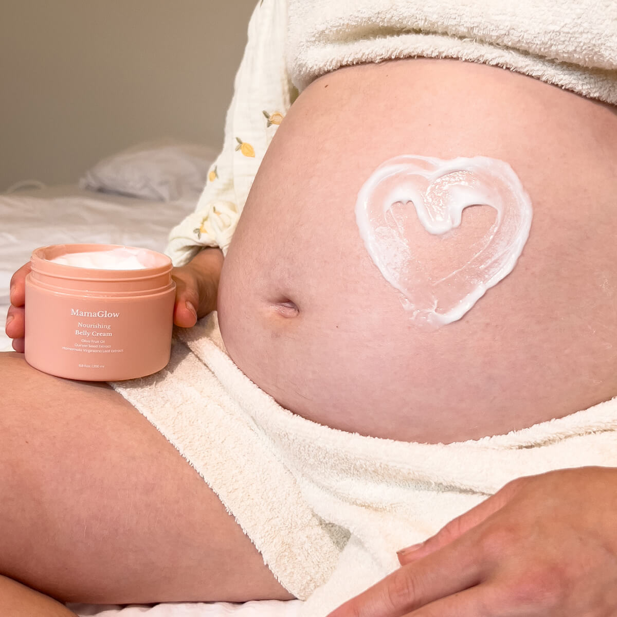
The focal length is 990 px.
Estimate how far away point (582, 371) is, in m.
0.590
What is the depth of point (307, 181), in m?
0.634
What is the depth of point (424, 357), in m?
0.588
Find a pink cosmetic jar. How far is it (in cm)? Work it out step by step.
Position in the image: (99, 312)
Endpoints: (25, 311), (172, 312)
Apparent size = √((172 − 25)² + (312 − 311)²) = 147 px
Actual size ≈ 9.1 cm
Distance = focal length × actual size / apparent size = 990 × 9.1 / 147 = 61.3 cm
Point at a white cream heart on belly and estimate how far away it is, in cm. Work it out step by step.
Position in the image: (440, 218)
Endpoints: (363, 237), (531, 215)
Apparent size = √((531 − 363)² + (237 − 215)²) = 169 px
Actual size ≈ 10.2 cm
Distance = focal length × actual size / apparent size = 990 × 10.2 / 169 = 59.8 cm
